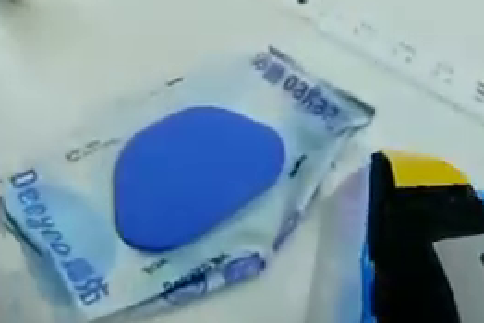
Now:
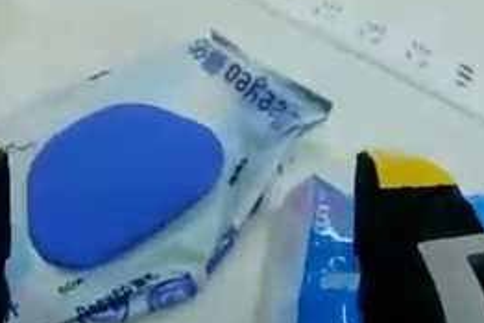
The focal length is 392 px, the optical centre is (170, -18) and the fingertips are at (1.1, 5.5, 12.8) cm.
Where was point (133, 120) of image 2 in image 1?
[207, 121]
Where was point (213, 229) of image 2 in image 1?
[278, 215]
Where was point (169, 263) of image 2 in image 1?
[239, 244]
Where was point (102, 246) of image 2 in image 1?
[181, 231]
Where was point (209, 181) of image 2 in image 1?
[273, 174]
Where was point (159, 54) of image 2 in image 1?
[225, 64]
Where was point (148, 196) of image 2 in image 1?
[220, 187]
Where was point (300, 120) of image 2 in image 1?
[350, 123]
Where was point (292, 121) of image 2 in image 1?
[343, 124]
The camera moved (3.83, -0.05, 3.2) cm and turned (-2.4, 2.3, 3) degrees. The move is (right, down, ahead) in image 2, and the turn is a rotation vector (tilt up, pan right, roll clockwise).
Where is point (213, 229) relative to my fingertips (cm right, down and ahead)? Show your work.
Same point in image 1: (278, 215)
Lens distortion: too large to triangulate
Depth ≈ 16.1 cm
Right of the camera ≈ 2.1 cm
Down from the camera ≈ 12.0 cm
From the fingertips = (right, down, depth) - fingertips = (2.1, 12.0, 16.1) - (1.1, 5.5, 12.8) = (1.0, 6.5, 3.3) cm
Between the fingers? no
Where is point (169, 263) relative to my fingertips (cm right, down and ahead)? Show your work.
Same point in image 1: (239, 244)
Lens distortion: too large to triangulate
Depth ≈ 14.8 cm
Right of the camera ≈ -0.1 cm
Down from the camera ≈ 13.1 cm
From the fingertips = (right, down, depth) - fingertips = (-0.1, 13.1, 14.8) - (1.1, 5.5, 12.8) = (-1.2, 7.6, 2.0) cm
Between the fingers? no
